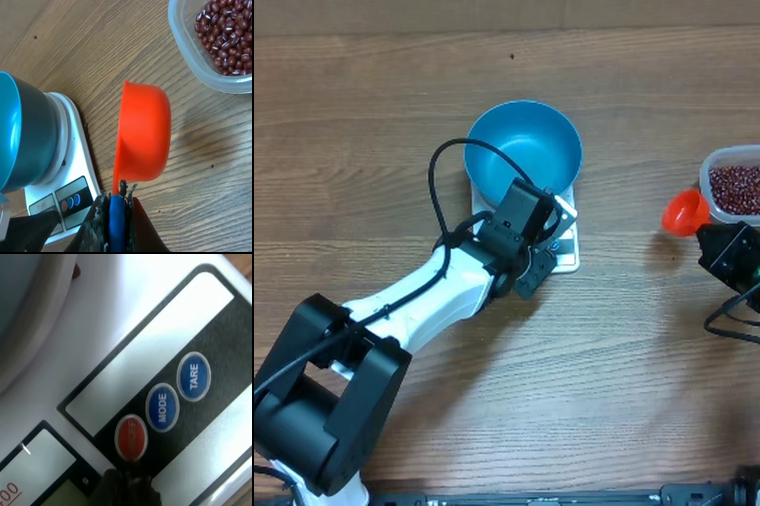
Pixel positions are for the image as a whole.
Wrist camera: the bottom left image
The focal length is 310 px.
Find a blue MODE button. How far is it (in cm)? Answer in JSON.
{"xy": [157, 406], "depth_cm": 10.2}
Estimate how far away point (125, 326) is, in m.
0.101
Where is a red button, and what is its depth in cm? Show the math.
Location: (130, 437)
Edge pixels: (130, 416), (130, 461)
Size in pixels = 461 - 416 = 45 px
Real size ~ 1.5 cm
Distance = focal length * real size / size in pixels = 310 * 1.5 / 45 = 10.3 cm
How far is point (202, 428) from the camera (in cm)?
10.2
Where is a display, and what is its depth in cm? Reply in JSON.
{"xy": [41, 499], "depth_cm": 10.4}
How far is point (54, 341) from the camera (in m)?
0.102
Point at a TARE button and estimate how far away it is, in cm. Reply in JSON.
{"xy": [194, 376], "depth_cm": 10.1}
